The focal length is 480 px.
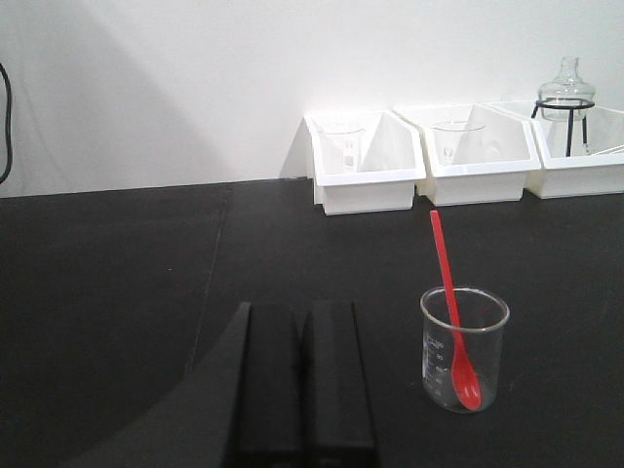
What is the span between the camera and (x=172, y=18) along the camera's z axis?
0.779 meters

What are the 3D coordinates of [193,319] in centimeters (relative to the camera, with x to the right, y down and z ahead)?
(-10.3, 10.3, 46.3)

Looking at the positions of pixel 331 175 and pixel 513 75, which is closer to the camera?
pixel 331 175

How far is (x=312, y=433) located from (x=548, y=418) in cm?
32.3

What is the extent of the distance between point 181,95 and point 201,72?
51 millimetres

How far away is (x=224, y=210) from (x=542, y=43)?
0.622 meters

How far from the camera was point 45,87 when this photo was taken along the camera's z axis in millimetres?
799

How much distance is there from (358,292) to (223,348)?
0.409 metres

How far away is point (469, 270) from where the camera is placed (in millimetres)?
525

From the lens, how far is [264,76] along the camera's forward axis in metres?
0.823

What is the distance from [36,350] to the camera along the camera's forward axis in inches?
16.93

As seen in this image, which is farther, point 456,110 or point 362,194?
point 456,110

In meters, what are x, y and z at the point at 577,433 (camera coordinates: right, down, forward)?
(0.182, 0.145, 0.316)

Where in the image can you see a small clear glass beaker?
(439, 364)

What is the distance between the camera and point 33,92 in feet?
2.624

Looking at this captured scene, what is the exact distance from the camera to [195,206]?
76.3cm

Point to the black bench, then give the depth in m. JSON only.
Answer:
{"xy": [117, 292], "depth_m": 0.518}

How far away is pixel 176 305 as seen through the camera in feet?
1.601

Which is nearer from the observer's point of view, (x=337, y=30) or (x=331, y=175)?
(x=331, y=175)
